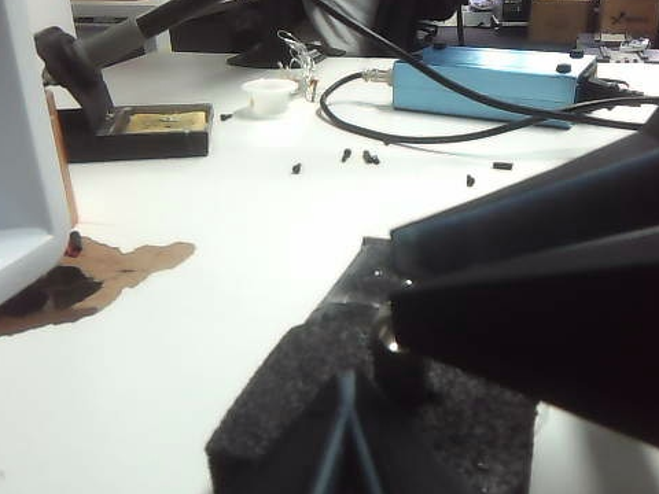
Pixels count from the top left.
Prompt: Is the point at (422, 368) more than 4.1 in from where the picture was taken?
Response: Yes

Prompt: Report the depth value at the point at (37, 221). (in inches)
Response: 10.2 in

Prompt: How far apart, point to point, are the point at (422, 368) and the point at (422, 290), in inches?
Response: 2.0 in

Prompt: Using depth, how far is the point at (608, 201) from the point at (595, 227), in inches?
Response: 0.2 in

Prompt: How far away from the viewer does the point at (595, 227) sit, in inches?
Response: 4.3 in

